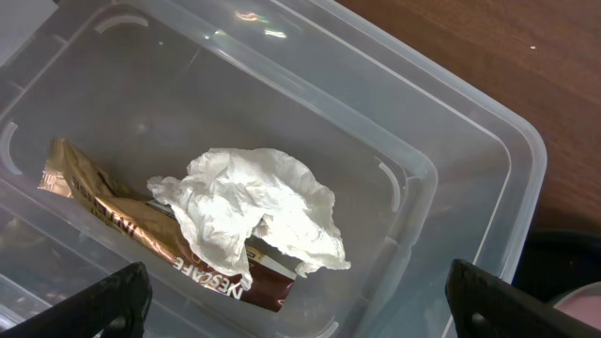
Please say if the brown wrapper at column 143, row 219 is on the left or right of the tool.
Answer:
left
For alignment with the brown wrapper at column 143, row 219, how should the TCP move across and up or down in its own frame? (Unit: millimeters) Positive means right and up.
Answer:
(-98, -38)
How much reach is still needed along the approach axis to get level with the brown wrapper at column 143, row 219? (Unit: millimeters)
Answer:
85
